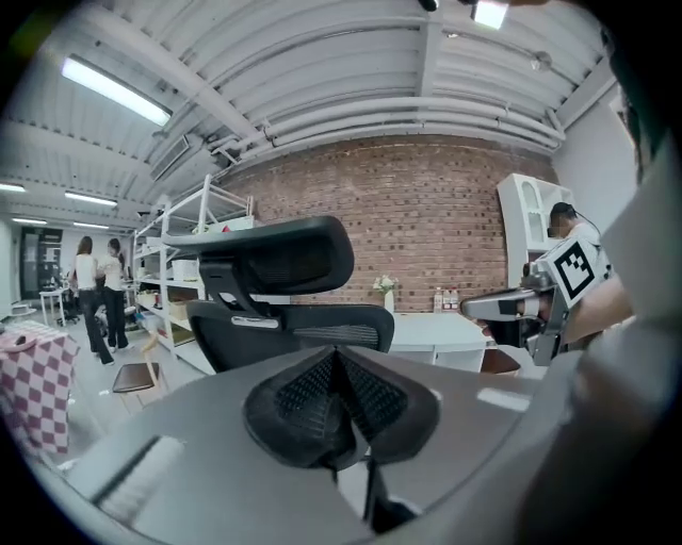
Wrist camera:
Q: Can you measure the surface at 422,344 to the surface at 453,318? (Unit: meters)
A: Approximately 0.54 m
Q: Where along the depth axis is the surface at 422,344, counting from the camera? (Unit: meters)
A: Approximately 0.79 m
Q: What distance separates the surface at 243,146 from the camera? (Unit: meters)
A: Approximately 1.42 m
